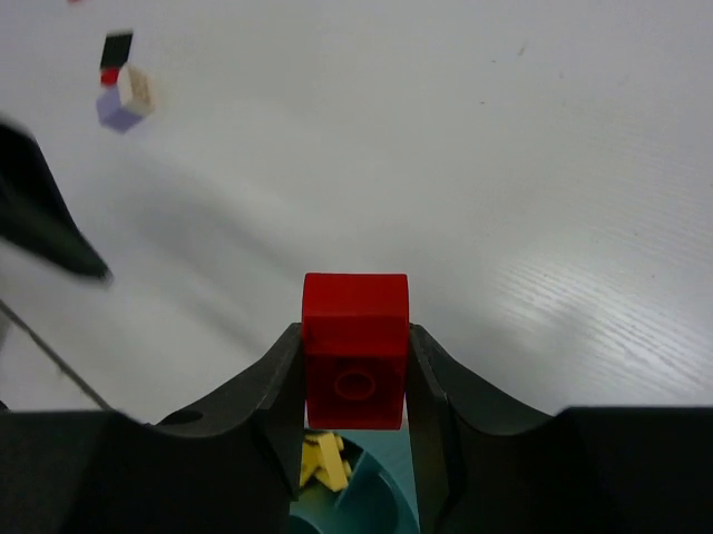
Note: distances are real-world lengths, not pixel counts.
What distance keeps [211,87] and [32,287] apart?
0.363 metres

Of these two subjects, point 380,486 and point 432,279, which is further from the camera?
point 432,279

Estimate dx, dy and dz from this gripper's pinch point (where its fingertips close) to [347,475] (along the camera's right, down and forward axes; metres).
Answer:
(-0.008, 0.100, 0.111)

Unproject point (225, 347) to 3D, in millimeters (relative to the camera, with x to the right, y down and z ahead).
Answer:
(-136, 73, 428)

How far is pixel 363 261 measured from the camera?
377mm

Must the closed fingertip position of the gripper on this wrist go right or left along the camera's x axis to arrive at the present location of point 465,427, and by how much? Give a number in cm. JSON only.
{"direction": "right", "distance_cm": 1.8}

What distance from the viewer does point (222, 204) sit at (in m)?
0.451

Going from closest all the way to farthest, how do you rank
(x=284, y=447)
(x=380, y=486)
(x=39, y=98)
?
(x=284, y=447), (x=380, y=486), (x=39, y=98)

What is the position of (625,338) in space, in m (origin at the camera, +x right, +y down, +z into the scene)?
(0.175, 0.044, 0.292)

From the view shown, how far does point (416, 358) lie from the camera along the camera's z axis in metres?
0.113

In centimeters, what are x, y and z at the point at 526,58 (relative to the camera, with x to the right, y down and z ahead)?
(12.6, -16.8, 33.9)

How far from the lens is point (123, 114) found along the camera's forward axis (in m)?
0.501

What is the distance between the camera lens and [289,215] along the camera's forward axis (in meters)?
0.415

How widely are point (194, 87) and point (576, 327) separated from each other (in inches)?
18.04

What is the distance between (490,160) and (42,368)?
1.872 ft

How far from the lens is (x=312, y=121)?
0.416 m

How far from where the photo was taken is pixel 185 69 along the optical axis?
1.634ft

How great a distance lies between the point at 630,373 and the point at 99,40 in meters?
0.706

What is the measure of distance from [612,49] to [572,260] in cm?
15.7

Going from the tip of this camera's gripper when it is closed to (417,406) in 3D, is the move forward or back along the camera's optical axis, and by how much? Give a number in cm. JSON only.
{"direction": "back", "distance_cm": 3.8}

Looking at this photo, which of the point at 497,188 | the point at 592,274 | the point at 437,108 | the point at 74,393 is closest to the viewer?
the point at 592,274

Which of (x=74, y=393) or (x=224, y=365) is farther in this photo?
(x=74, y=393)

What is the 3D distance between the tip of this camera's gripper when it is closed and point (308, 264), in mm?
257

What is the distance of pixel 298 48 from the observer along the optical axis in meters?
0.433

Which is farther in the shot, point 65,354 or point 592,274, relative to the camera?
point 65,354

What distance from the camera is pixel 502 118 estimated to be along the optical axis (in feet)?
1.122

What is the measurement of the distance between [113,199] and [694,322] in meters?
0.583
